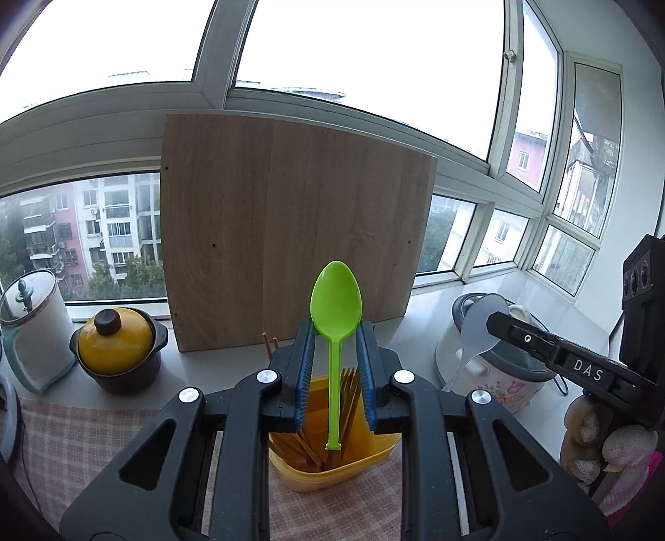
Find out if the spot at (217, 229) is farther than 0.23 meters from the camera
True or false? true
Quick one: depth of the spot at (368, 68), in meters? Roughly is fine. around 0.46 meters
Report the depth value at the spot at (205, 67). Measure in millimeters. around 276 millimeters
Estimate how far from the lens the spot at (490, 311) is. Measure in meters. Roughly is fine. around 0.17 meters
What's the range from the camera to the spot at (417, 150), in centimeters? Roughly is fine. around 50 centimeters
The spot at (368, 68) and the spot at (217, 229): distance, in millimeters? around 480 millimeters
